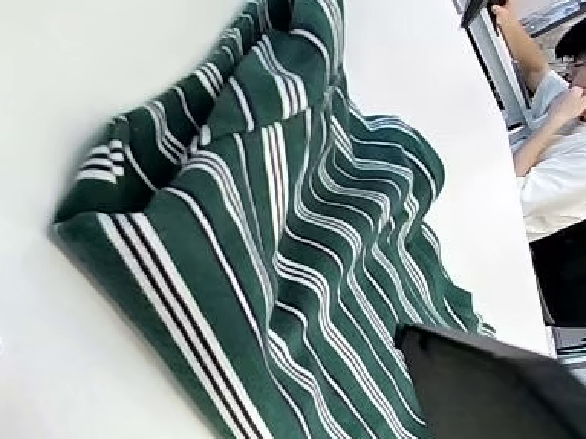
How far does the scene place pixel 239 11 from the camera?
240mm

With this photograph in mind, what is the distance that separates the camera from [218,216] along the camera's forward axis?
0.139 meters

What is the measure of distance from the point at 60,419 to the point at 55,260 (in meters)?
0.041

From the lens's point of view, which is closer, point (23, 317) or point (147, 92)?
point (23, 317)

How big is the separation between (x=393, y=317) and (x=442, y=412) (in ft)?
0.585

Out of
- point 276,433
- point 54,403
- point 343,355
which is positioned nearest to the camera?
point 54,403

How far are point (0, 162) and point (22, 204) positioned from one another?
11mm

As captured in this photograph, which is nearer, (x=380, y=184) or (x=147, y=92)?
(x=147, y=92)

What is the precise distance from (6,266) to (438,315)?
11.21 inches

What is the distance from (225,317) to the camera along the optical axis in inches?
5.38

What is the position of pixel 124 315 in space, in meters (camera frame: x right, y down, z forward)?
(-0.048, 0.027, 0.126)

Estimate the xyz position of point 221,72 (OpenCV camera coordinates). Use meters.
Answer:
(-0.030, -0.058, 0.195)

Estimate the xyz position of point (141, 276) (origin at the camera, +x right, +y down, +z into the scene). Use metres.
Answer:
(-0.041, 0.015, 0.122)

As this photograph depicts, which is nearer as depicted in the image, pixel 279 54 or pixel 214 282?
pixel 214 282

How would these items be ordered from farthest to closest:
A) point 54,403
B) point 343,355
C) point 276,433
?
1. point 343,355
2. point 276,433
3. point 54,403

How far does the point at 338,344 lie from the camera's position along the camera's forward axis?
0.686 feet

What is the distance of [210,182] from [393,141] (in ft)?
0.664

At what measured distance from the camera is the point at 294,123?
0.206m

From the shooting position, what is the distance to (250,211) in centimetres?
15.9

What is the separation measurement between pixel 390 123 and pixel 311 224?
0.437 feet

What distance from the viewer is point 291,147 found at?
8.08 inches

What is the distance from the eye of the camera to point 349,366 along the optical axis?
0.211 meters

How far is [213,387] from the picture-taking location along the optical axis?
0.447 ft
